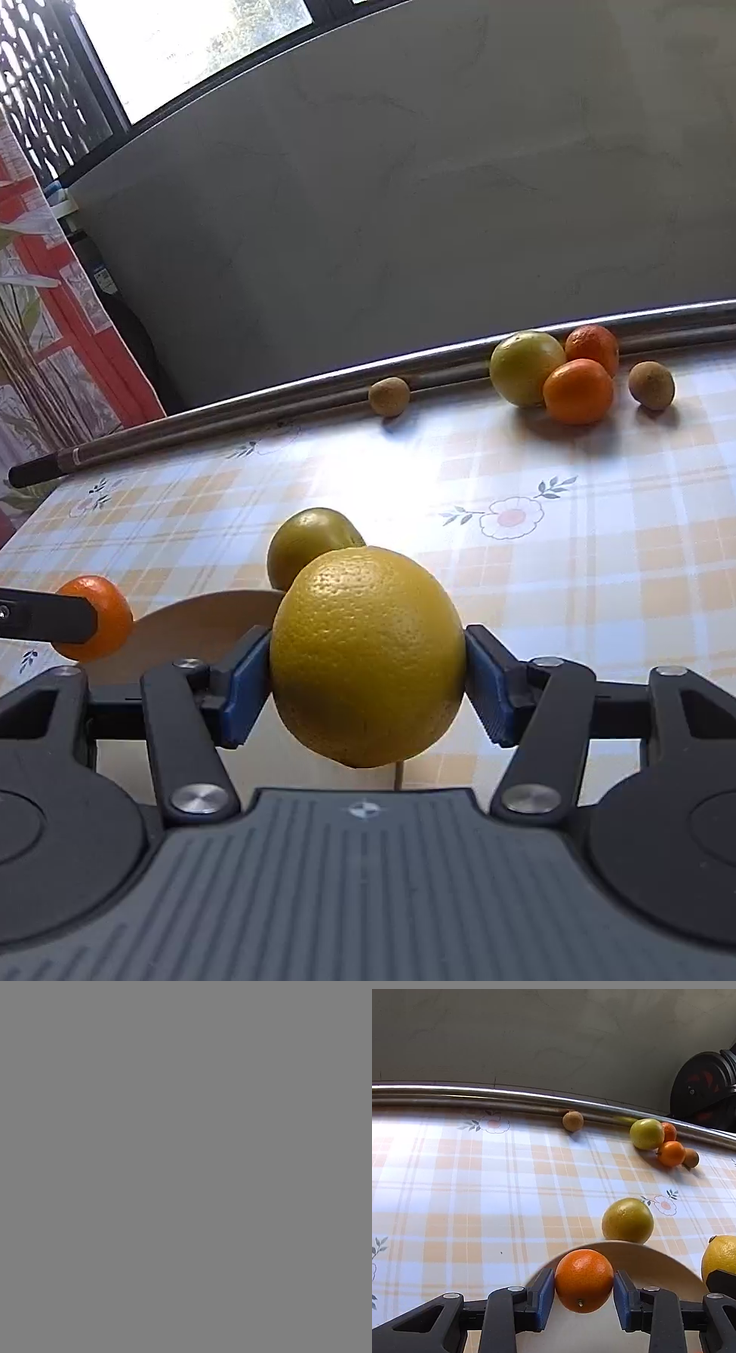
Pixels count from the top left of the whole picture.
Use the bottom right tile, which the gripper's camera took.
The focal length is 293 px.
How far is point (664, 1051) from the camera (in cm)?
131.6
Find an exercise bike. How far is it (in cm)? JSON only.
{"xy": [717, 1087], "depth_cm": 111.0}
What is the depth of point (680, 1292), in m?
0.25
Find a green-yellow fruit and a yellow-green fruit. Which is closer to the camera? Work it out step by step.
Green-yellow fruit: at (646, 1133), depth ≈ 37.2 cm
Yellow-green fruit: at (627, 1219), depth ≈ 24.7 cm
Comparison: 24.7 < 37.2
Answer: yellow-green fruit
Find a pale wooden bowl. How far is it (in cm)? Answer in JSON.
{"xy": [650, 1261], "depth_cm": 24.8}
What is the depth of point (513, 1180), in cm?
28.7
